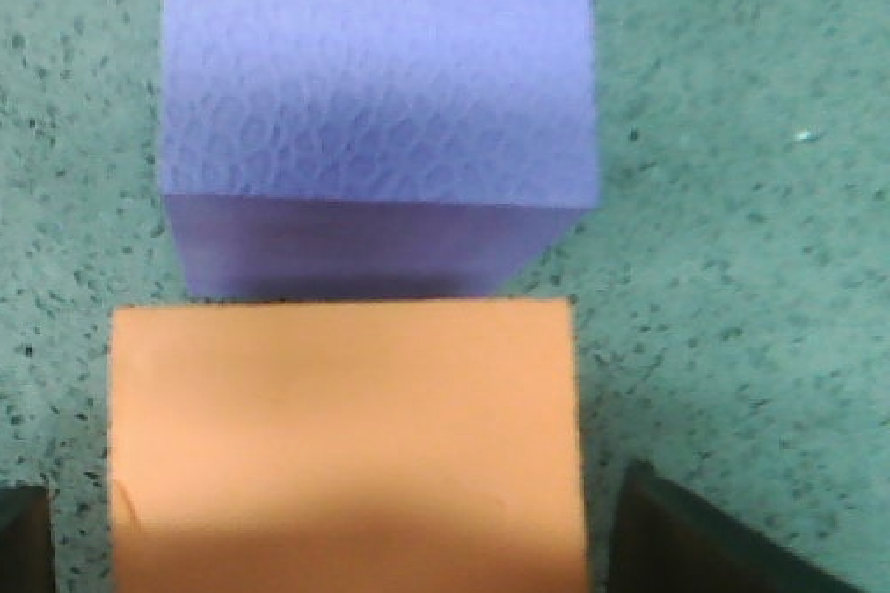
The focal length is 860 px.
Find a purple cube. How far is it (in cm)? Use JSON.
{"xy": [380, 122], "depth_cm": 11.9}
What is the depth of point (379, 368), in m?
0.11
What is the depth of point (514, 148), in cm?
12.0
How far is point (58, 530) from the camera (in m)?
0.16
